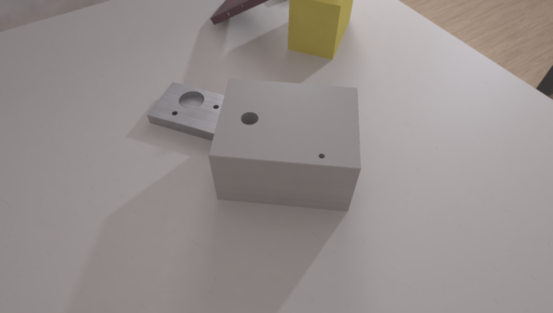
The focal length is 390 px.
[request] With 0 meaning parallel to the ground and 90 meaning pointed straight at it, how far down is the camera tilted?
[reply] Roughly 52°.
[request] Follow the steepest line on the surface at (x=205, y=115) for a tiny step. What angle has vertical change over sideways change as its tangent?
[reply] Roughly 0°.
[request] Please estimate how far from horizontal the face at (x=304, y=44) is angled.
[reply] Roughly 90°.
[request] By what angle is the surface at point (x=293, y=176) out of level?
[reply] Roughly 90°.
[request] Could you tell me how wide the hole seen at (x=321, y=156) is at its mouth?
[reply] Roughly 6 millimetres.
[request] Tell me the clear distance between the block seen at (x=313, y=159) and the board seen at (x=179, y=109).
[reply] Roughly 5 millimetres.
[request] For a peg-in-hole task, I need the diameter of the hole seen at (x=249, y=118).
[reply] Roughly 18 millimetres.
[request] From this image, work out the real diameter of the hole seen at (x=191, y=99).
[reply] Roughly 33 millimetres.
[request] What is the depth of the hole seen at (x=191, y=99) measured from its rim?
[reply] Roughly 8 millimetres.
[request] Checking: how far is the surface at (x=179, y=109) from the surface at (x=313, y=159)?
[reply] Roughly 211 millimetres.
